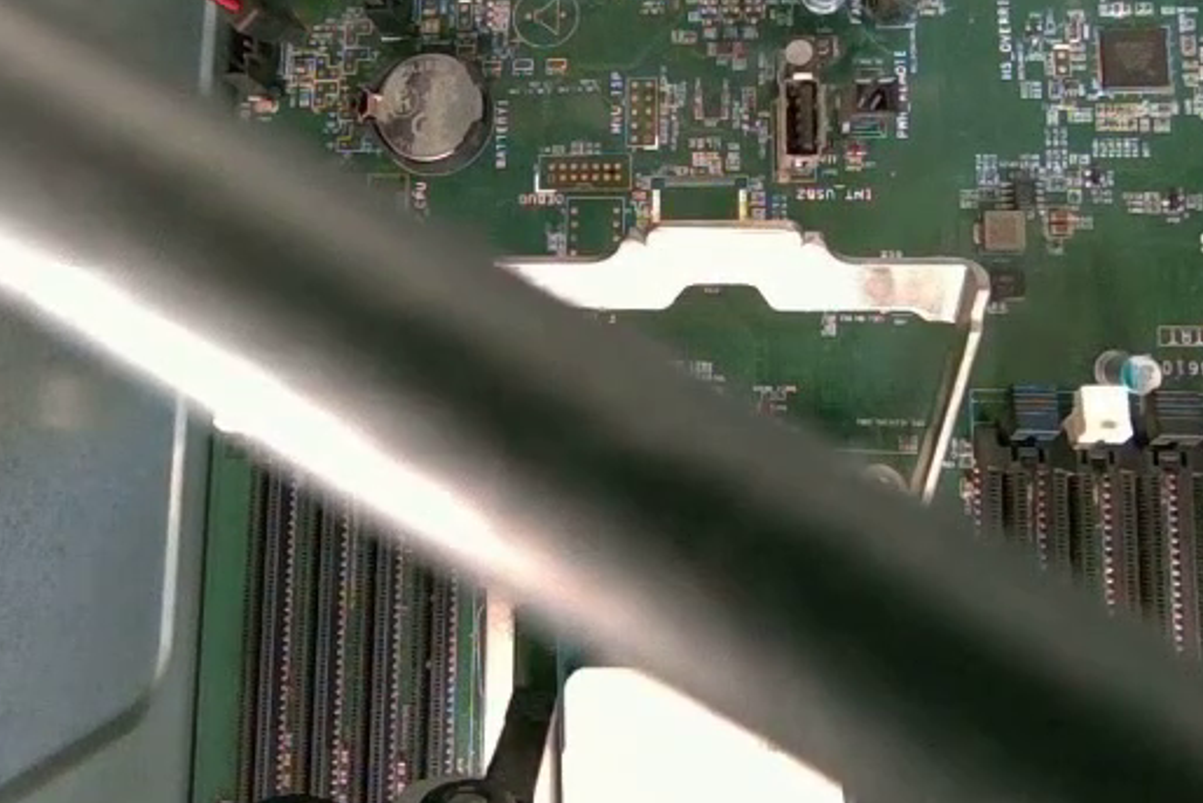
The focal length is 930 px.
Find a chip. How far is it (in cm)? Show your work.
Position in the image: (1131, 50)
Edges: (1101, 58), (1169, 58)
Span in the image = 1169 − 1101 = 68 px
Actual span ≈ 1.1 cm
Distance = focal length × actual span / span in the image = 930 × 1.1 / 68 = 15.0 cm
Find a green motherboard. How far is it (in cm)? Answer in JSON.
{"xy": [1063, 115], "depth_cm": 15.6}
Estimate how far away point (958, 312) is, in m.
0.155
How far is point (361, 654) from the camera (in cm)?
15.9
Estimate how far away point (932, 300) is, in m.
0.155
